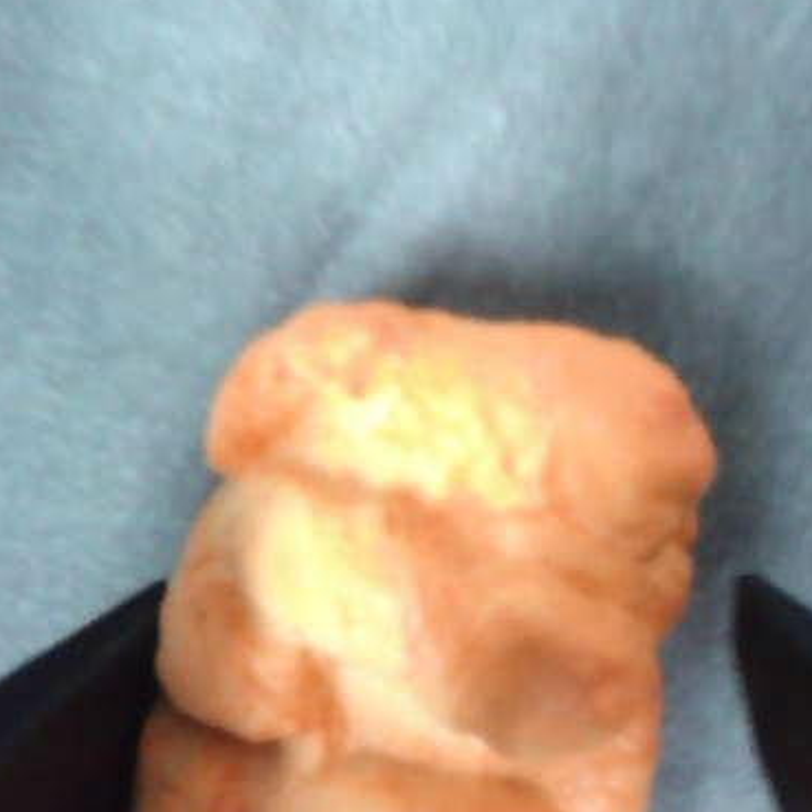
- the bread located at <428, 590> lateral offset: 0.3 cm left.
